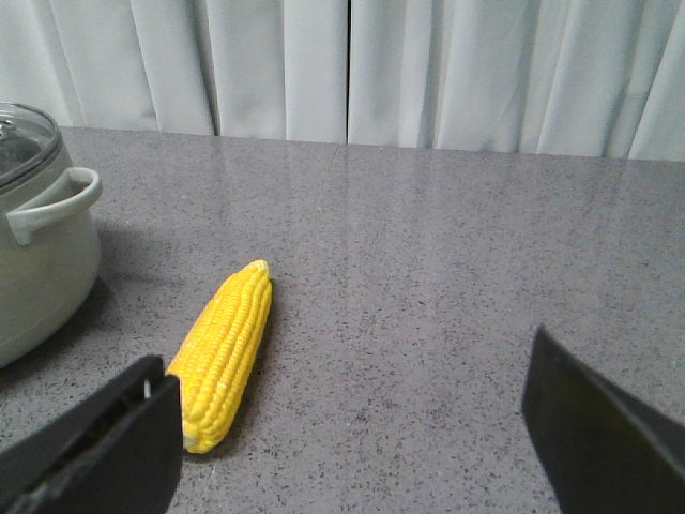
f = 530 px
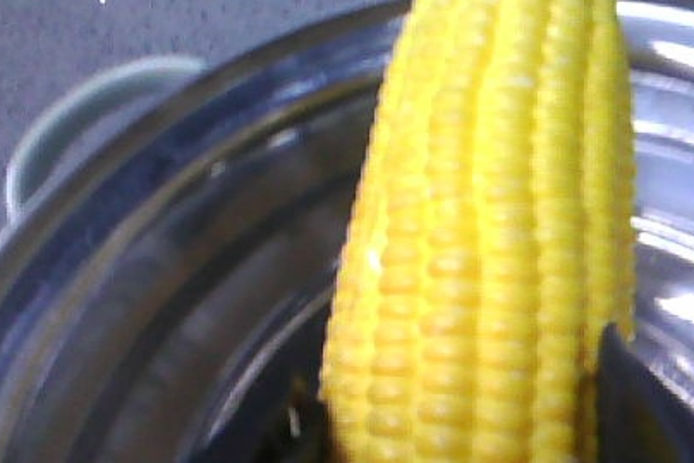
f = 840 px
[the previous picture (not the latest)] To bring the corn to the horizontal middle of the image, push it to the right.
